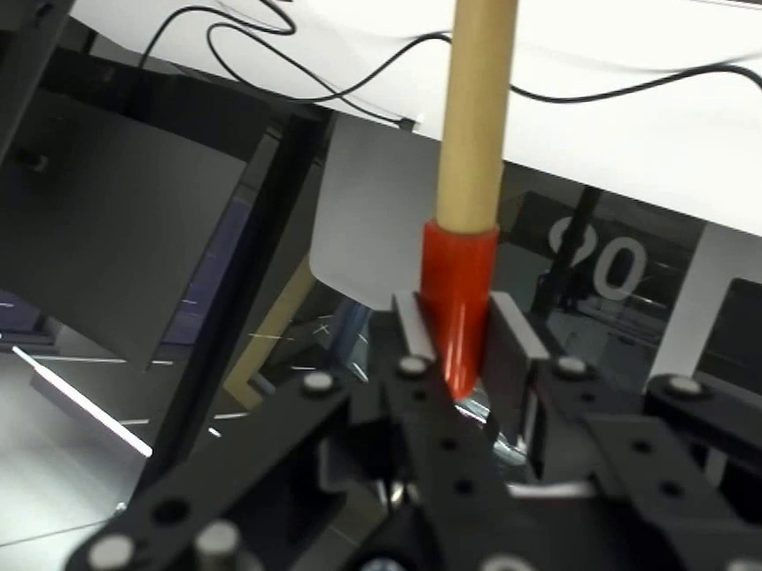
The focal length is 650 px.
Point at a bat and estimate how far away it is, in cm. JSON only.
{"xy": [475, 119], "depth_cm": 15.0}
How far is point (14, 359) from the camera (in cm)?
475.2
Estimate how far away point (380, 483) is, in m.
0.13
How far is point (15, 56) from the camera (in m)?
0.88
